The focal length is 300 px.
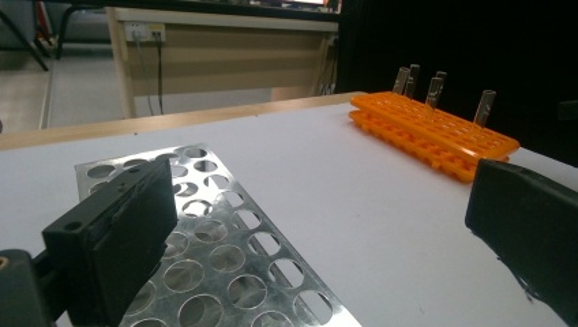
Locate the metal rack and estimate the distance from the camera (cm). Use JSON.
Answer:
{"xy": [217, 245], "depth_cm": 17.1}

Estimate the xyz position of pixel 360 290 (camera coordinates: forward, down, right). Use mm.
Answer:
(240, 103, 58)

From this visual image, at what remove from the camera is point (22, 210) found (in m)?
0.27

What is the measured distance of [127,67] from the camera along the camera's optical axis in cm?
140.2

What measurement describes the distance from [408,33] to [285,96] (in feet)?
3.77

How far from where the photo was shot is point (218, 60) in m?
1.60

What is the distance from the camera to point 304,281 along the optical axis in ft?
0.52

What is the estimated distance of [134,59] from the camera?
1392 millimetres

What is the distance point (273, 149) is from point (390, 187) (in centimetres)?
16.9

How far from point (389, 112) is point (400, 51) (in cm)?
96.0

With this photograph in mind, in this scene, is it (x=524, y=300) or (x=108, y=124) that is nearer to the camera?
(x=524, y=300)

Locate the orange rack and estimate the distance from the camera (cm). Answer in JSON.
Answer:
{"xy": [435, 128], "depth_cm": 44.4}

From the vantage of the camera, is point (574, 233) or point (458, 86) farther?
point (458, 86)

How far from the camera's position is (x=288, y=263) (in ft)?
0.54

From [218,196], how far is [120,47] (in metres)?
1.48

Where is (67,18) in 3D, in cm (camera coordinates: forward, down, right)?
(316.2, -156.7, -238.5)

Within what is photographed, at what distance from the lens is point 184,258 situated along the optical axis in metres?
0.16

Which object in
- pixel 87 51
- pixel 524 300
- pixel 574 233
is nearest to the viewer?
pixel 574 233

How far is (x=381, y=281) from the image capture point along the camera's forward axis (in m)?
0.25

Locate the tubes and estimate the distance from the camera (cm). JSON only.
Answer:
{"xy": [435, 93], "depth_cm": 48.0}
